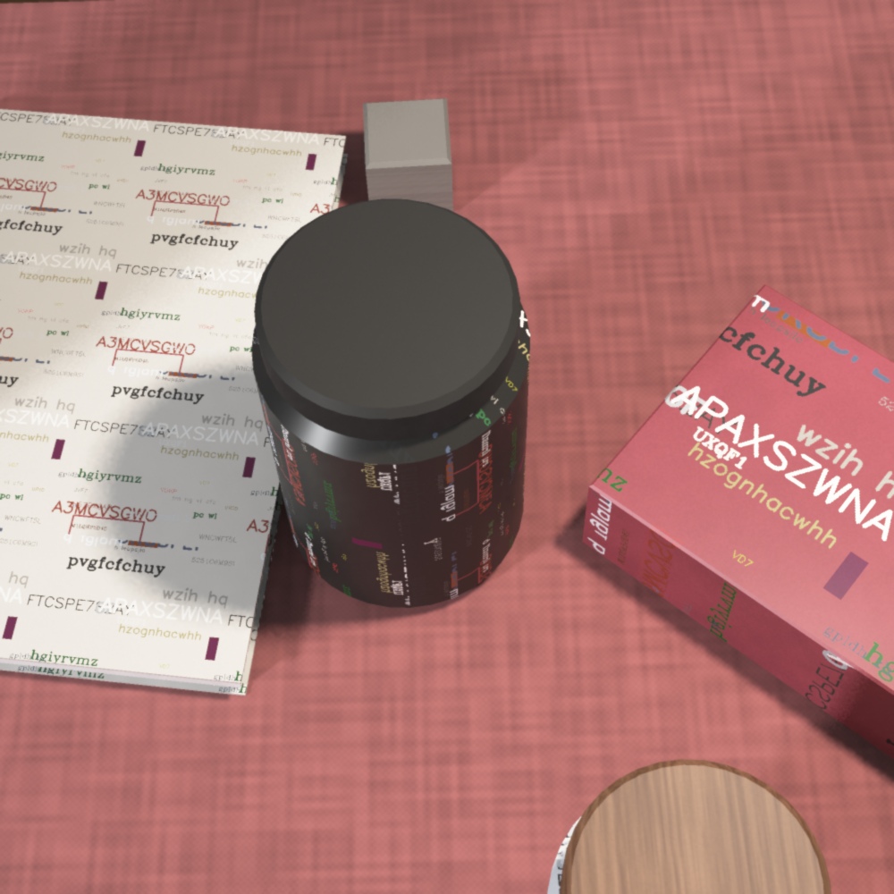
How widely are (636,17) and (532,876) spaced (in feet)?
1.090

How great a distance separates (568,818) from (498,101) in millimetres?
271

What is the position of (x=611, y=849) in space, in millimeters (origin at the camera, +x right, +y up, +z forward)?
(36, -87, 350)

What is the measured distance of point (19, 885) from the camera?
460 millimetres

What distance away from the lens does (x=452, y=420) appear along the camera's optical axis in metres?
0.410

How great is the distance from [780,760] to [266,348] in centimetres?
19.5

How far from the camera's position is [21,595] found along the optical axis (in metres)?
0.493

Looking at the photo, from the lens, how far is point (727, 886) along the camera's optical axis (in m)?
0.346

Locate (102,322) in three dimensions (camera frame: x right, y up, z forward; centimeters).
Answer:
(-11.6, 4.2, 54.2)

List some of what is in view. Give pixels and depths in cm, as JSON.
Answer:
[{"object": "jar", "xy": [395, 398], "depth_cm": 40.1}]

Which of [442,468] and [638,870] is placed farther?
[442,468]

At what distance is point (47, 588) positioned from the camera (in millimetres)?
494

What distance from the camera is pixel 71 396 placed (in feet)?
1.731

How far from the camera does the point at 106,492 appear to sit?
51.0 centimetres

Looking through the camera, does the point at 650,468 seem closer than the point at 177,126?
Yes

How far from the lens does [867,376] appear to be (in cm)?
49.3

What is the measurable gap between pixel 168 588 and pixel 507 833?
0.126 meters
